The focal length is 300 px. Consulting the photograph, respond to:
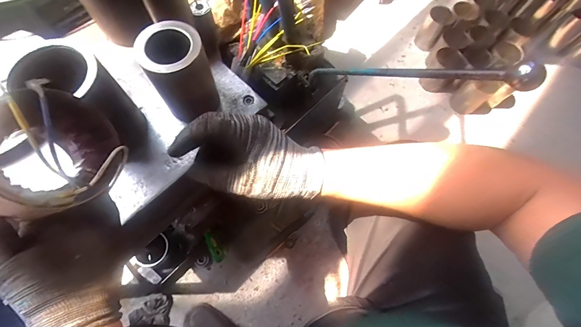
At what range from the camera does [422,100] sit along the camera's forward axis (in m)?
1.14

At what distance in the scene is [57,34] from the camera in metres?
0.65

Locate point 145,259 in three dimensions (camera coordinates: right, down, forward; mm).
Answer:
(-389, 258, 794)

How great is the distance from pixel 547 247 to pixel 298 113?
21.63 inches

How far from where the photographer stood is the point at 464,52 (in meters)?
1.07

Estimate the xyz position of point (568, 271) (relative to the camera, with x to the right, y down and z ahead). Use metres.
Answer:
(0.257, 0.100, 0.275)

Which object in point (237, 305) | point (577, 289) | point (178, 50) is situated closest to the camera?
point (577, 289)

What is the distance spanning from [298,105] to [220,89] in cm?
23.9

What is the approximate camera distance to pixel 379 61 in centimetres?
114.6

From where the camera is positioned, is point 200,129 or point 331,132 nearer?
point 200,129

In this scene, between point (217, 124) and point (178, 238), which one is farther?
point (178, 238)

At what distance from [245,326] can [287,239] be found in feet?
0.83

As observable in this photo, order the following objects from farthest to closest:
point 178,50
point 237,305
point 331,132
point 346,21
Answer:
point 346,21 > point 331,132 > point 237,305 > point 178,50

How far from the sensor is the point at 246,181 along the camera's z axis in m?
0.29

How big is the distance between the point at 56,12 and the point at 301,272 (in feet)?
2.80

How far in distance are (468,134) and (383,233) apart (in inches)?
39.17

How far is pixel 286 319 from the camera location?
2.640 ft

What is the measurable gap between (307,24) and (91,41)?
72.9cm

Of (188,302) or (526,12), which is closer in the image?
(188,302)

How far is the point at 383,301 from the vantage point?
0.44 metres

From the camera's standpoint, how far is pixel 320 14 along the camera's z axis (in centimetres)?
111.0

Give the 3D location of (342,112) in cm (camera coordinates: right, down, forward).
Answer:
(18.0, -17.5, 102.1)

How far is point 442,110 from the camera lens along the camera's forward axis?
3.632 feet
